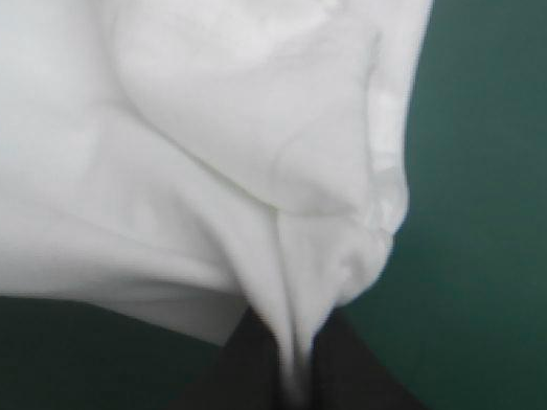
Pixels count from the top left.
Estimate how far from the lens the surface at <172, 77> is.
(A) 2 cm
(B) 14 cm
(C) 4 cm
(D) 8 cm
B
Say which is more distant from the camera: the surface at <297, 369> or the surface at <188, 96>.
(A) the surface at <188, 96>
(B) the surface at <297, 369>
A
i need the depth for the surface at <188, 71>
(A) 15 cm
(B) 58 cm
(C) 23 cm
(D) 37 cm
A
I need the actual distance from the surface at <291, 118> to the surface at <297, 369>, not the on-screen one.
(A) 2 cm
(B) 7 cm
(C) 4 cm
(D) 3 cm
B
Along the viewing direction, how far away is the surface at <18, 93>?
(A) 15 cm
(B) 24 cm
A
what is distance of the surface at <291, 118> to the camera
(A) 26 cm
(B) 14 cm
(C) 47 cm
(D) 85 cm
B
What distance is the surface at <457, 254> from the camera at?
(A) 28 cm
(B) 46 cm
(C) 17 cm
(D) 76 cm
C
